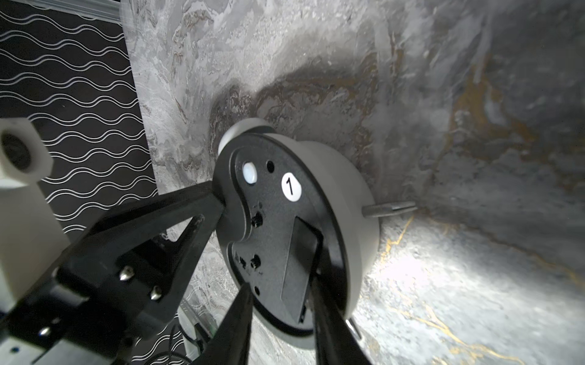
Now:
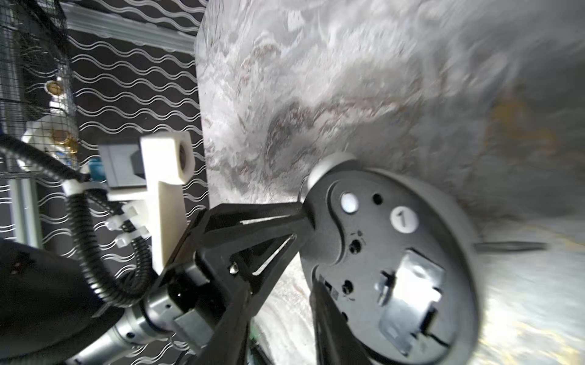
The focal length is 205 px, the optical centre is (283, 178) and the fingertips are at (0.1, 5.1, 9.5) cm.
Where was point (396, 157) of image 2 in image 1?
[348, 155]
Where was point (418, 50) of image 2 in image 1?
[369, 16]
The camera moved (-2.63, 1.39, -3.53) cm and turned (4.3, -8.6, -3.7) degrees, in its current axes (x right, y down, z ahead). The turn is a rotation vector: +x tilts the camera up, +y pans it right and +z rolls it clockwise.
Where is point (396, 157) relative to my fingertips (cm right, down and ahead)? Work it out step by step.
In image 1: (348, 155)
Lens distortion: small
Without the rotation = (348, 155) rotated by (-4.3, 8.6, 3.7) degrees = (384, 175)
Shift in y = 175 - 157 = 18 px
Pixels from centre = 175 - 178 = -3 px
Depth = (focal length · move down - pixels from centre · move ahead) / shift = (205 · 1.39 - (-3) · (-3.53)) / 18 = (284.95 - 10.59) / 18 = 274.36 / 18 = 15.2 cm
Right of the camera = (x - centre x) · depth / focal length = (396 - 283) · 15.2 / 205 = 8.4 cm
Down from the camera = (y - centre y) · depth / focal length = (157 - 178) · 15.2 / 205 = -1.6 cm
From the fingertips = (right, down, depth) - fingertips = (8.4, -1.6, 15.2) - (0.1, 5.1, 9.5) = (8.3, -6.7, 5.7) cm
If I closed now, would that point be between the fingertips? no
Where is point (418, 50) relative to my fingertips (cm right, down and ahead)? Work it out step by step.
In image 1: (369, 16)
Lens distortion: small
Without the rotation = (369, 16) rotated by (-4.3, 8.6, 3.7) degrees = (412, 35)
Shift in y = 35 - 50 = -15 px
Pixels from centre = 35 - 178 = -143 px
Depth = (focal length · move down - pixels from centre · move ahead) / shift = (205 · 1.39 - (-143) · (-3.53)) / (-15) = (284.95 - 504.79) / (-15) = -219.84 / (-15) = 14.7 cm
Right of the camera ≈ 9.8 cm
Down from the camera ≈ -8.7 cm
From the fingertips = (right, down, depth) - fingertips = (9.8, -8.7, 14.7) - (0.1, 5.1, 9.5) = (9.7, -13.8, 5.2) cm
If I closed now, would that point be between the fingertips? no
